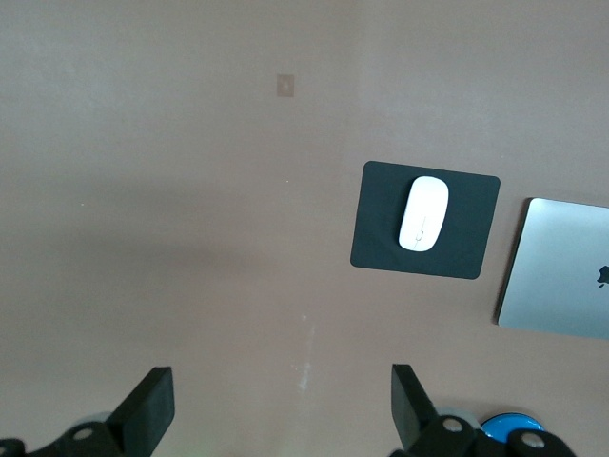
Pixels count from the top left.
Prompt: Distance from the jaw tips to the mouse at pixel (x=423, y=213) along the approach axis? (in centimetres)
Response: Close to 38.5 centimetres.

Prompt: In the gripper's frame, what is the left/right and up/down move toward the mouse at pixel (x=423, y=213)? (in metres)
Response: Go 0.181 metres right and 0.057 metres up.

